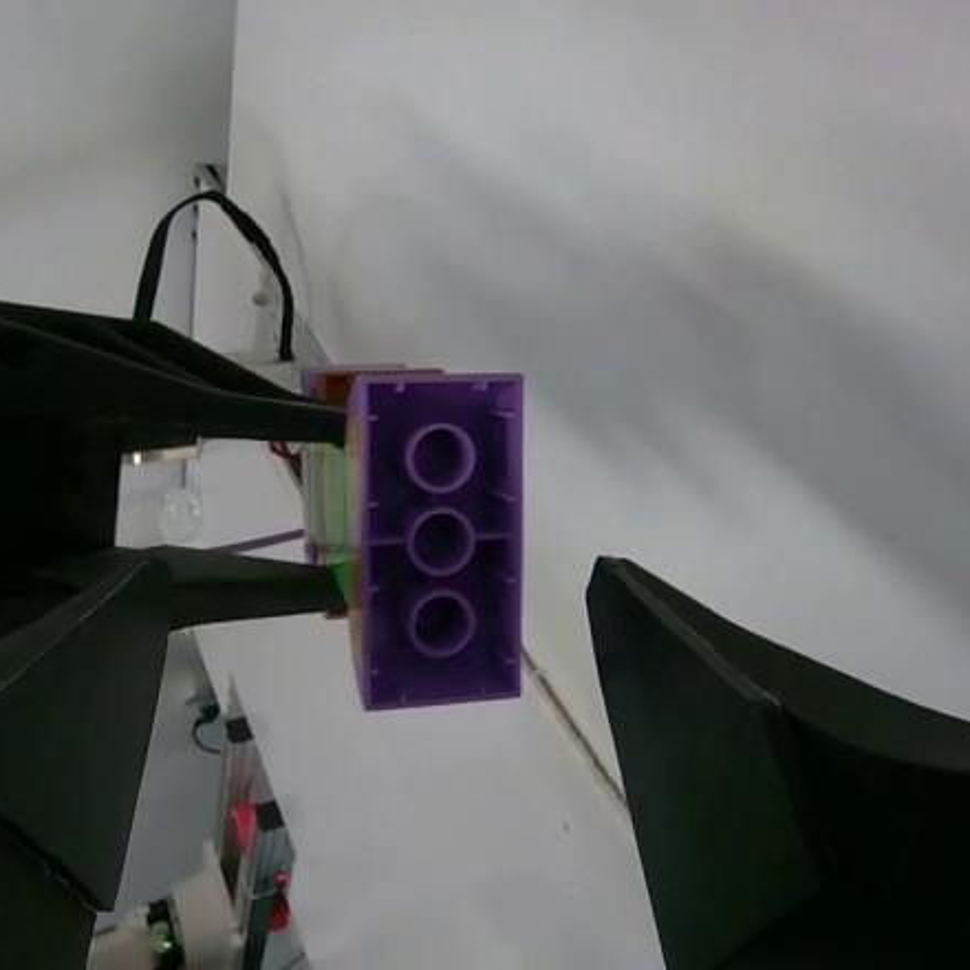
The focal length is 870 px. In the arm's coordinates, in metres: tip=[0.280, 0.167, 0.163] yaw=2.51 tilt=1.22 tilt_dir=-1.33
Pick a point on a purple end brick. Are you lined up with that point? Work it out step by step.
Purple end brick: pixel (437, 541)
Going straight down, the gripper lands at: (516, 554)
Error right in the picture ≈ -0.010 m
Error up in the picture ≈ 0.002 m
Picture right, in the arm's axes = (cos(yaw), sin(yaw)) = (cos(2.51), sin(2.51)) = (-0.807, 0.590)
Picture up, in the arm's axes = (-sin(yaw), cos(yaw)) = (-0.590, -0.807)
Move = error right × picture right + error up × picture up = -0.010 × (-0.807, 0.590) + 0.002 × (-0.590, -0.807) = (0.007, -0.008) m
Goal = tip + move = (0.280, 0.167) + (0.007, -0.008) = (0.287, 0.159) m
Length of the move = √(0.007² + (-0.008)²) = 0.011 m
Lined up (within 0.02 m)? 0.011 < 0.02, so yes
